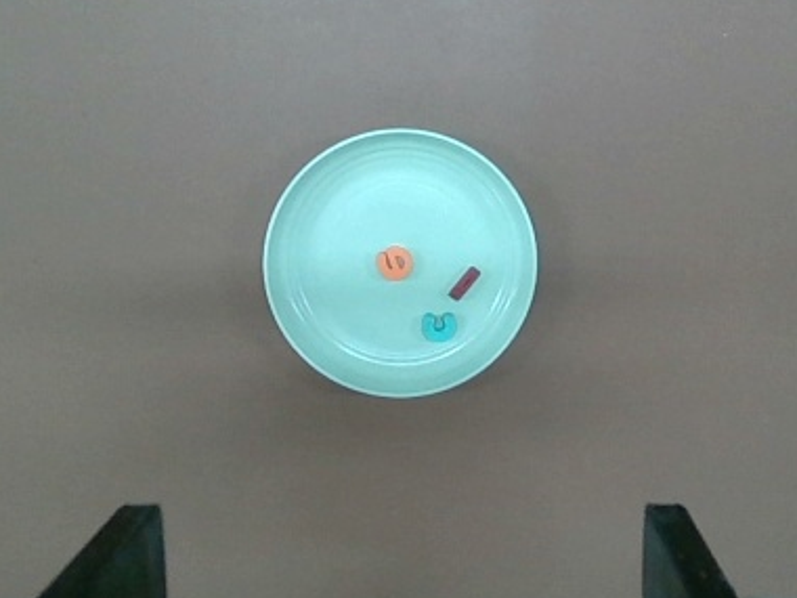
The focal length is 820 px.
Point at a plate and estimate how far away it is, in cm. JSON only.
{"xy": [401, 263], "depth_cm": 61.1}
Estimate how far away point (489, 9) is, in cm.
59.6
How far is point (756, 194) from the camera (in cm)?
62.7
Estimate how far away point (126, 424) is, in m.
0.62
